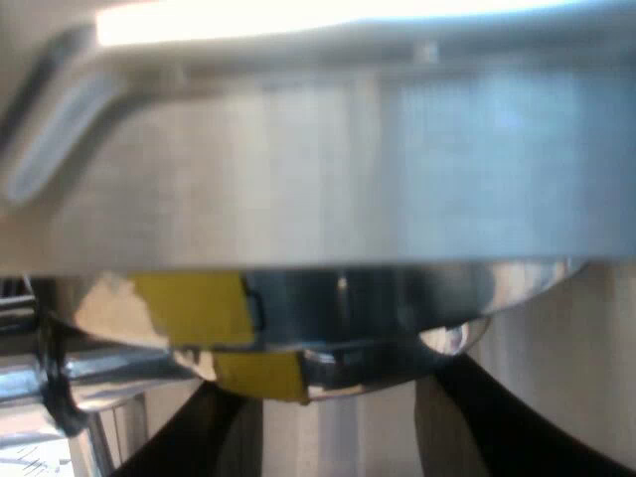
The actual distance between the surface at (386, 380) and the surface at (551, 431) is close to 2.3 cm.
Along the camera's viewing axis, the surface at (191, 422) is 8.0 cm out.
Taking depth into account, the surface at (298, 388) and the surface at (191, 422) are 1.5 cm apart.
The camera's distance to the surface at (209, 396) comes out to 8.8 cm.
Measured from the camera, the farther of the surface at (551, 431) and the surface at (442, 437) is the surface at (442, 437).
As far as I can tell, the surface at (431, 437) is 10.1 cm from the camera.
The surface at (298, 388) appears at a camera distance of 8.3 cm.
The surface at (386, 380) has a depth from the camera of 8.6 cm.
